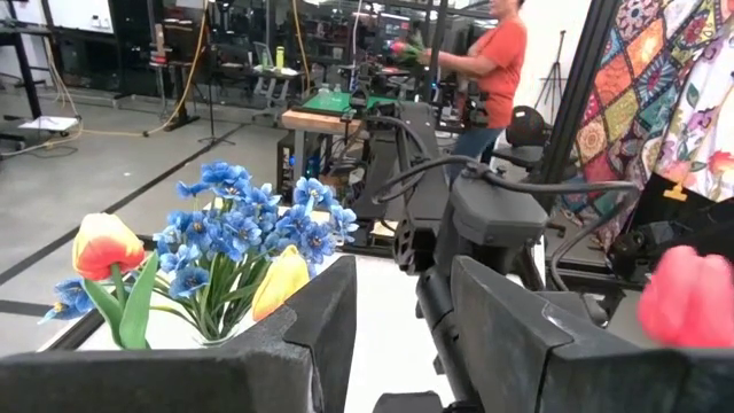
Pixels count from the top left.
Would the gripper still be short of the orange tulip seen at column 108, row 246 after advancing 6 cm in the direction it points?
a) Yes b) No
Answer: a)
Does the leaf seen at column 133, row 325 sit on the left-hand side of the gripper in this picture?
a) Yes b) No
Answer: a)
For alignment with the green stem seen at column 120, row 291, how should the TCP move across and up or down in its own frame?
a) right: 17 cm, down: 7 cm b) right: 17 cm, up: 7 cm c) left: 17 cm, down: 7 cm d) left: 17 cm, up: 7 cm
Answer: c)
Which direction, left or right, aligns the end effector with the orange tulip seen at column 108, row 246?
a) left b) right
Answer: a)
Given the gripper's current pointing direction, how far ahead of the fingertips is the green stem seen at column 120, row 291?
a) 3 cm b) 6 cm c) 11 cm d) 19 cm
Answer: c)
In the wrist cam view, is the leaf seen at column 133, row 325 up or down from where the gripper points, and by how much?
a) up: 9 cm b) down: 9 cm
Answer: b)
Does the TCP fall short of the leaf seen at column 133, row 325 after 6.7 cm along its heading?
a) Yes b) No
Answer: a)
